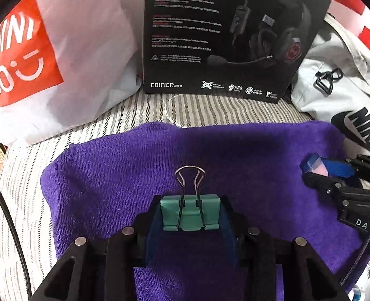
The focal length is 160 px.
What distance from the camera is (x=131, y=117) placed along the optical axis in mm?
177

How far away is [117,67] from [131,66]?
0.080ft

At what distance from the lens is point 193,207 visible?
106mm

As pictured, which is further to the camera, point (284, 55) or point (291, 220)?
point (284, 55)

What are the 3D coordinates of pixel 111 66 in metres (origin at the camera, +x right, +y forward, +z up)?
(-0.072, 0.133, 0.083)

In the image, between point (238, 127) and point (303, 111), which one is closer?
point (238, 127)

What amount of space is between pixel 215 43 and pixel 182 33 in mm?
39

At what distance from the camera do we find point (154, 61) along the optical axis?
6.39 inches

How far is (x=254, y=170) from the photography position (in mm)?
148

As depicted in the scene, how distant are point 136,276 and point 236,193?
0.353 feet

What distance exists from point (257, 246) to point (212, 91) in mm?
193

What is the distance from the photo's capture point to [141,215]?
8.8cm

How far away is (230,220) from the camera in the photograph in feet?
0.27

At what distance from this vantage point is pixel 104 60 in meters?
0.12

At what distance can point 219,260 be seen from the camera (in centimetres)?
10.2

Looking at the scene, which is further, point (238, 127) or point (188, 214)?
point (238, 127)

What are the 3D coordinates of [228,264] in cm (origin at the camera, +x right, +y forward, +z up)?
(3.3, 10.0, -8.8)
